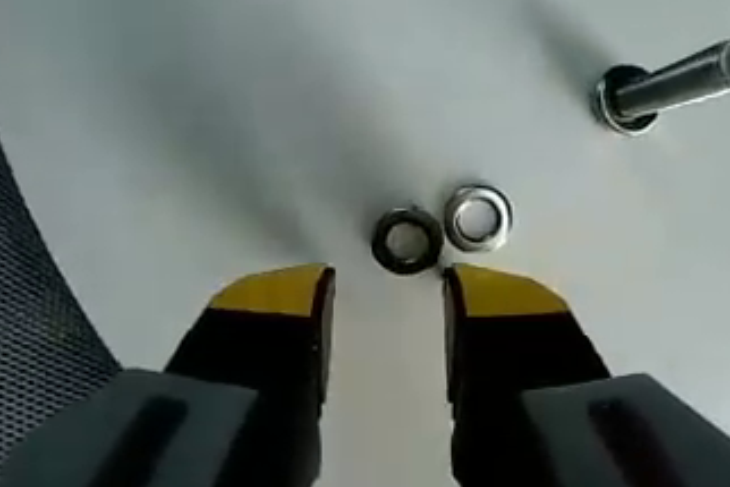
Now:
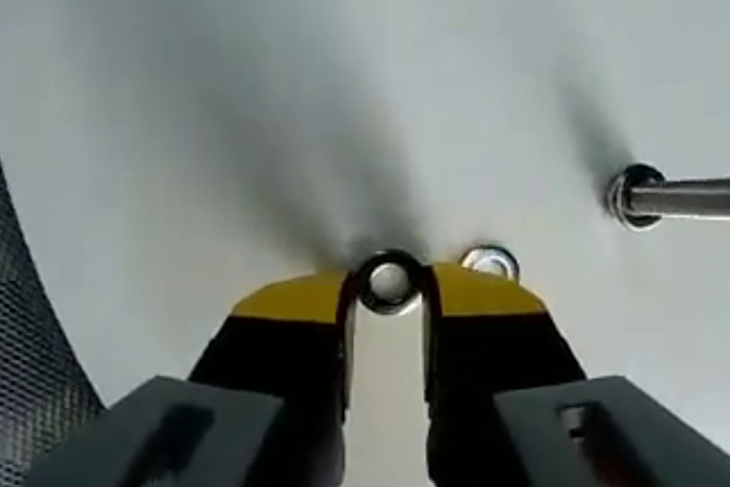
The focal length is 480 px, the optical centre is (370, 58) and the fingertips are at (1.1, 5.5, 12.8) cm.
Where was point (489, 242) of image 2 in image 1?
[475, 182]
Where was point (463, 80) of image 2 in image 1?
[423, 28]
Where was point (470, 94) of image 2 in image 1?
[433, 39]
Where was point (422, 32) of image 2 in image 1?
out of view
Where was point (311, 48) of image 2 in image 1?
[279, 34]
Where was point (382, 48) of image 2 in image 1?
[342, 17]
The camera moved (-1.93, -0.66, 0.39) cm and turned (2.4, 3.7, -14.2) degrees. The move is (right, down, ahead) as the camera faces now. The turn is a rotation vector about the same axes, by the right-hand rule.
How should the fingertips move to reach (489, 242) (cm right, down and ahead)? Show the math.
Match in image 1: (475, 182)
Lens distortion: too large to triangulate
Estimated depth ≈ 12.6 cm
Right of the camera ≈ 3.4 cm
Down from the camera ≈ 5.2 cm
From the fingertips = (right, down, depth) - fingertips = (3.4, 5.2, 12.6) - (1.1, 5.5, 12.8) = (2.3, -0.3, -0.2) cm
Between the fingers? maybe
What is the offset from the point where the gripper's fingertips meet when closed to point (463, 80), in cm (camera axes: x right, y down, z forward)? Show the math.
Match in image 1: (423, 28)
Lens distortion: small
Without the rotation = (423, 28) rotated by (-2.4, -3.7, 14.2) degrees = (395, 58)
Shift in x = 395 - 463 = -68 px
Pixels from centre = 395 - 370 = 25 px
Depth = (focal length * move right - pixels from centre * move ahead) / shift = (480 * (-1.93) - 25 * 0.39) / (-68) = (-926.4 - 9.75) / (-68) = -936.15 / (-68) = 13.8 cm
Right of the camera = (x - centre x) * depth / focal length = (463 - 370) * 13.8 / 480 = 2.7 cm
Down from the camera = (y - centre y) * depth / focal length = (80 - 58) * 13.8 / 480 = 0.6 cm
From the fingertips = (right, down, depth) - fingertips = (2.7, 0.6, 13.8) - (1.1, 5.5, 12.8) = (1.6, -4.9, 1.0) cm
Between the fingers? no
